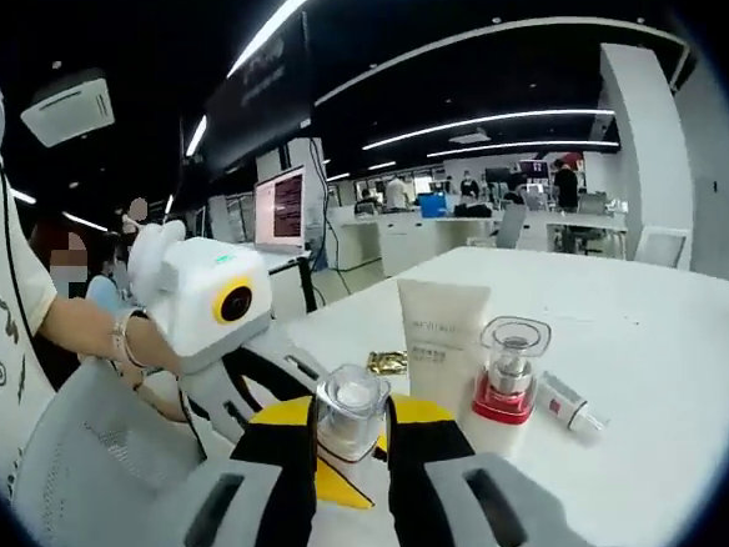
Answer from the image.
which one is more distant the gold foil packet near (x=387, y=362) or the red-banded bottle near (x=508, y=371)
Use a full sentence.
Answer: For the gold foil packet near (x=387, y=362) versus the red-banded bottle near (x=508, y=371), the deeper object is the gold foil packet.
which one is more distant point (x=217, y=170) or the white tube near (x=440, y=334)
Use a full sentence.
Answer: For point (x=217, y=170) versus the white tube near (x=440, y=334), the deeper object is point (x=217, y=170).
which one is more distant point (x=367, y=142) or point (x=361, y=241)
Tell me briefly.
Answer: For point (x=367, y=142) versus point (x=361, y=241), the deeper object is point (x=367, y=142).
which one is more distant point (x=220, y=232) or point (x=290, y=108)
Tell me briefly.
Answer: For point (x=220, y=232) versus point (x=290, y=108), the deeper object is point (x=220, y=232).
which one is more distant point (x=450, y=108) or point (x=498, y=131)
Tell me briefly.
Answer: For point (x=450, y=108) versus point (x=498, y=131), the deeper object is point (x=498, y=131).
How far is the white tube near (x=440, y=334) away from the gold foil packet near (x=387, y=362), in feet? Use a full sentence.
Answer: From the white tube near (x=440, y=334) to the gold foil packet near (x=387, y=362) it is 0.8 ft.
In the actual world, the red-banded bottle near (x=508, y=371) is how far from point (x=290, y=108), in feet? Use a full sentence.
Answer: Measured point to point, the red-banded bottle near (x=508, y=371) and point (x=290, y=108) are 2.0 ft apart.
